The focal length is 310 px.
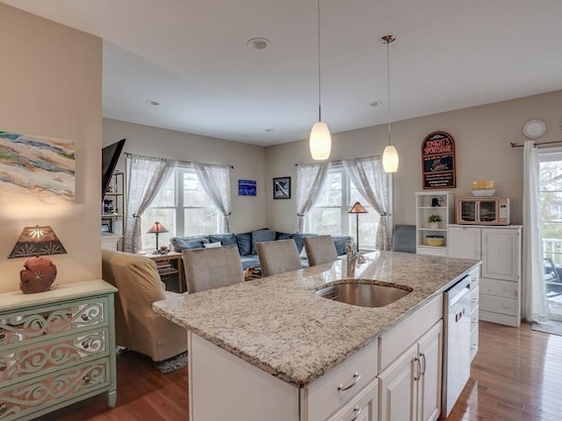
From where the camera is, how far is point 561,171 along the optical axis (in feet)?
12.2

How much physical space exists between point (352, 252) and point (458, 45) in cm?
194

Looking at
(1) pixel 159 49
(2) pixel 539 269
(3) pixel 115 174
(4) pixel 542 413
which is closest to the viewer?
(4) pixel 542 413

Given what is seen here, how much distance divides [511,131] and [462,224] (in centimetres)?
131

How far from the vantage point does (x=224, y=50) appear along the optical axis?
2682 mm

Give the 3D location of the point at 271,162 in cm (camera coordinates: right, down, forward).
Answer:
(-20, -102, 676)

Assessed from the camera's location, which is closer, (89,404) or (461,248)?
(89,404)

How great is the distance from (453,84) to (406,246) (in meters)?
2.31

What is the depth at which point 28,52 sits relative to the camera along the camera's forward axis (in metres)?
2.25

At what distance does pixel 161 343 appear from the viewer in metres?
2.75

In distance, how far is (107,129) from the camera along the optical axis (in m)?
4.68

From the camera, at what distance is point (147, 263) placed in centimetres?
261

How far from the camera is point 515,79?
3.29 m

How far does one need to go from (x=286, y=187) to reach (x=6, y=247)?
4721 millimetres

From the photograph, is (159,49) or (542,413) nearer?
(542,413)

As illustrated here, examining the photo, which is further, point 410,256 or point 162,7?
point 410,256

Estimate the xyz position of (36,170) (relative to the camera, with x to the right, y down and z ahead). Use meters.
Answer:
(-1.72, -0.28, 2.25)

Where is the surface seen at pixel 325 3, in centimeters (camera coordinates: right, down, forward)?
(30, -136, 206)

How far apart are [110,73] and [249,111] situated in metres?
1.73

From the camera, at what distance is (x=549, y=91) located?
11.9ft

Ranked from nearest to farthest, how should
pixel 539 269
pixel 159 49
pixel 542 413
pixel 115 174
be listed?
pixel 542 413 → pixel 159 49 → pixel 539 269 → pixel 115 174

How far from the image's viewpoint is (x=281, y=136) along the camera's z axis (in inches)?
231

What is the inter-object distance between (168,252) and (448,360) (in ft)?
13.5
